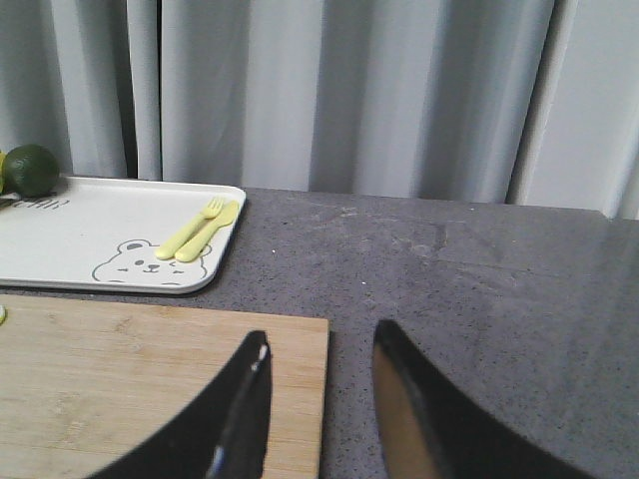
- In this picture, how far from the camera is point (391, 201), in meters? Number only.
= 0.726
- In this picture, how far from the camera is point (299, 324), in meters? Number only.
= 0.426
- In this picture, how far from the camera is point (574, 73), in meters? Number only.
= 0.641
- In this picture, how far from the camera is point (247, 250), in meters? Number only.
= 0.570
